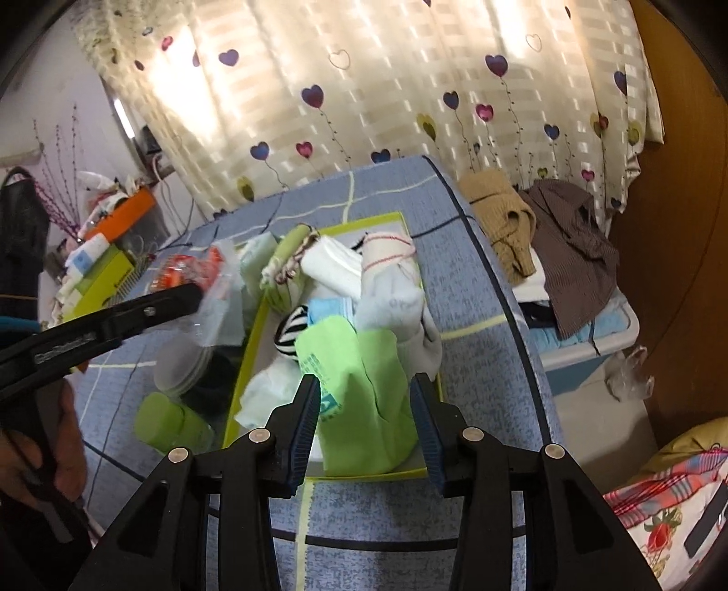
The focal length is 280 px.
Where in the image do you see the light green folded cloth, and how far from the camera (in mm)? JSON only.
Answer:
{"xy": [364, 396], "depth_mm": 159}

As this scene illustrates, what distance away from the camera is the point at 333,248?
283 mm

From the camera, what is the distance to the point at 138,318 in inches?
4.34

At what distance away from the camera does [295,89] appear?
0.508 meters

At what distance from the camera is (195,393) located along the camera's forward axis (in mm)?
203

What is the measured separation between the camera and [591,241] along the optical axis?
1.572ft

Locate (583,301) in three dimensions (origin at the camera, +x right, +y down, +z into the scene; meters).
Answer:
(0.498, -0.016, 0.487)

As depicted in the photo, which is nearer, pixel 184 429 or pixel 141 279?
pixel 184 429

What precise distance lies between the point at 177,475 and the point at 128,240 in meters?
0.959

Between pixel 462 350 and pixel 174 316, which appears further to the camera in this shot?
pixel 462 350

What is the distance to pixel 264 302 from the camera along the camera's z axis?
0.897 feet

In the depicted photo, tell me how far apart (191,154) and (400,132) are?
54.8cm

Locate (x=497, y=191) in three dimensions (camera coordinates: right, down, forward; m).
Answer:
(0.268, -0.234, 0.476)

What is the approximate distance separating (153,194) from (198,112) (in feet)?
1.244

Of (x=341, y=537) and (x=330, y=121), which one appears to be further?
(x=330, y=121)

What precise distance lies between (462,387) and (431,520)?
0.316 feet

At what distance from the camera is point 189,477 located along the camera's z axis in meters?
0.055

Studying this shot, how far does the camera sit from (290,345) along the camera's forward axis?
208mm
